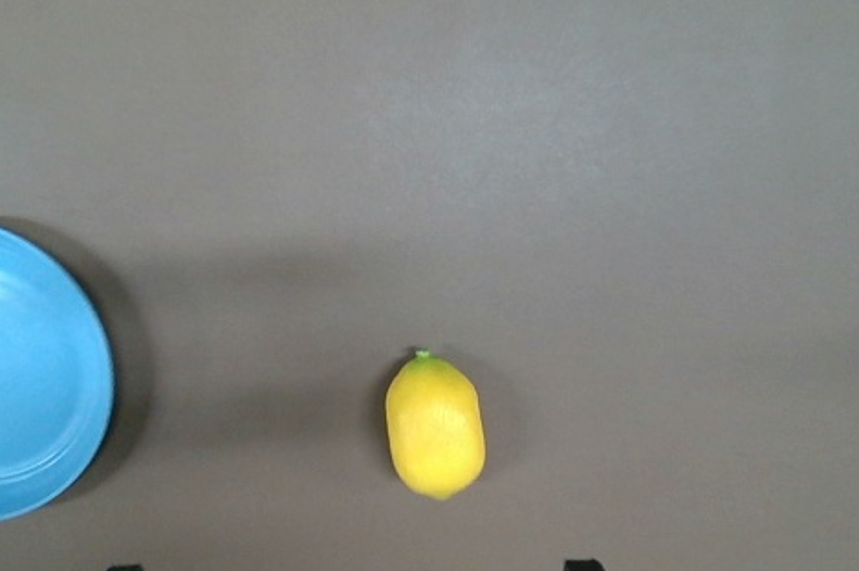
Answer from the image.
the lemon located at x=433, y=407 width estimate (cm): 5.5
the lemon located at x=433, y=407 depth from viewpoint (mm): 419
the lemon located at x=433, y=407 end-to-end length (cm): 9.3
